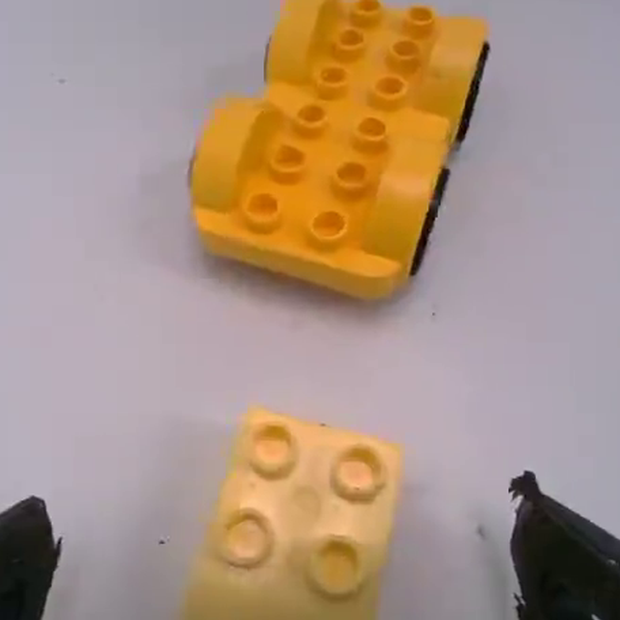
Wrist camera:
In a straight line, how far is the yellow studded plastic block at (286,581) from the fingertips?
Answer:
~1.3 cm
